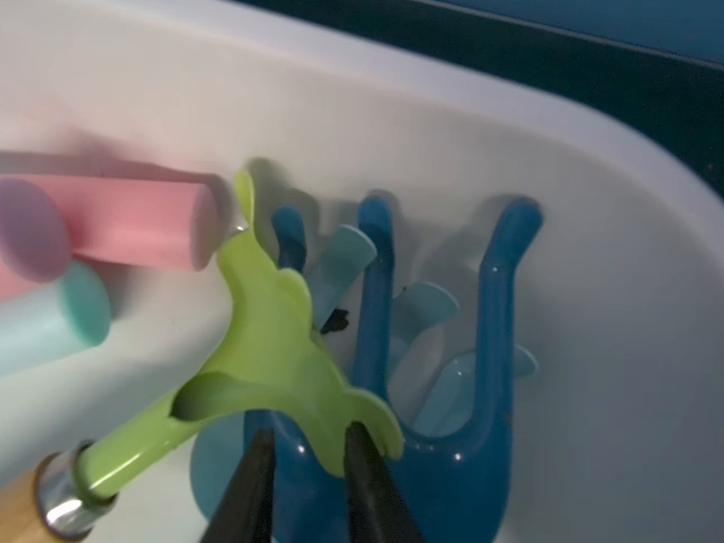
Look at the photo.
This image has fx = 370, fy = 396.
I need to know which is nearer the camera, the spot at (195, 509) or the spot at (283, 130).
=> The spot at (283, 130).
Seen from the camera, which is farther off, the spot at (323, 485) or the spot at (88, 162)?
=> The spot at (88, 162).
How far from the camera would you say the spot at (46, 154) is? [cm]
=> Around 10.6 cm.
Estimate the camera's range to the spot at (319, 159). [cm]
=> Around 9.4 cm.
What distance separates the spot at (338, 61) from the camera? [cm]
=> Around 7.6 cm.
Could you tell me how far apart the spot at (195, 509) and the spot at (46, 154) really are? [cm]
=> Around 11.6 cm.
